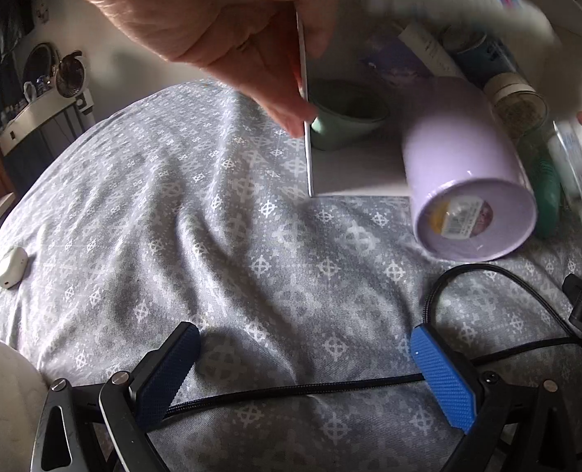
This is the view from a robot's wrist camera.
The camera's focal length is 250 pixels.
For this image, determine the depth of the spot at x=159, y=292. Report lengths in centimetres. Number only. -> 11.2
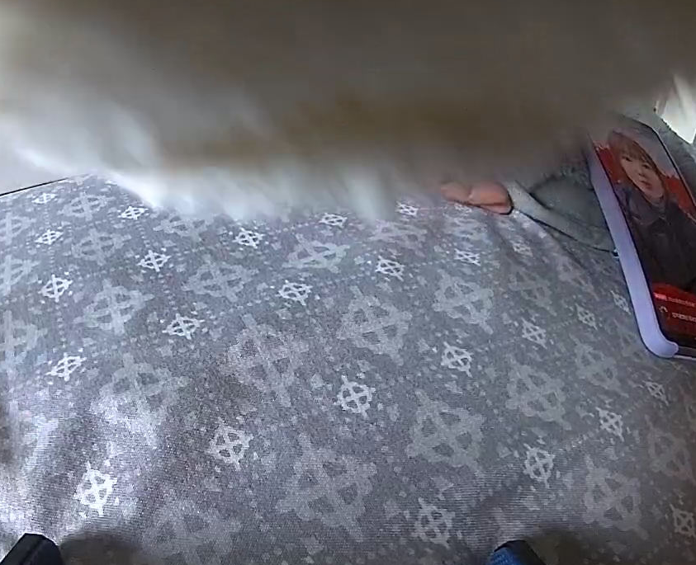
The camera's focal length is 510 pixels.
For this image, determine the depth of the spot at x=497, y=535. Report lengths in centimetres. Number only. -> 12.7
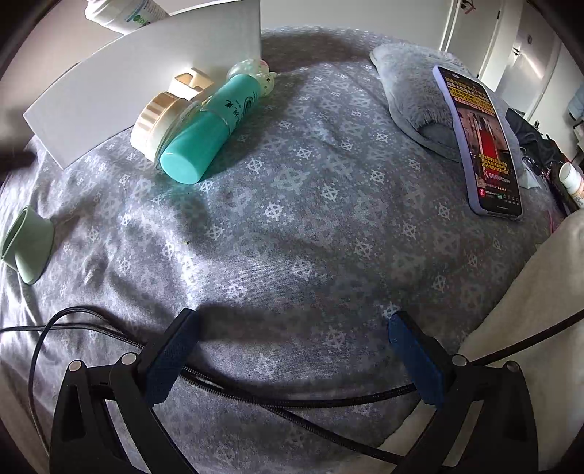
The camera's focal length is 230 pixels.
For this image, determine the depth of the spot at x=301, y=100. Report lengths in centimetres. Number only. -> 18.9
